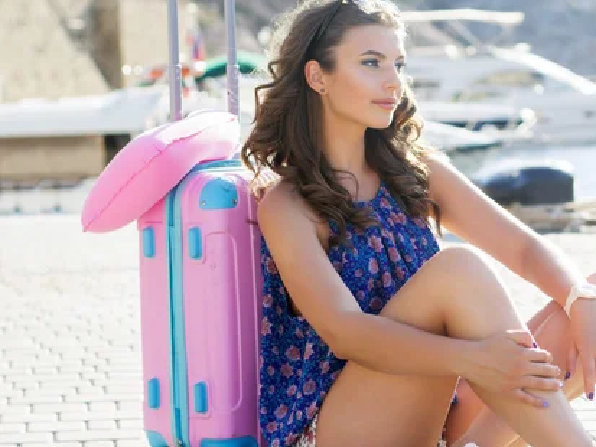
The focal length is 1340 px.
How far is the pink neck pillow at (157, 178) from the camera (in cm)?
313.7
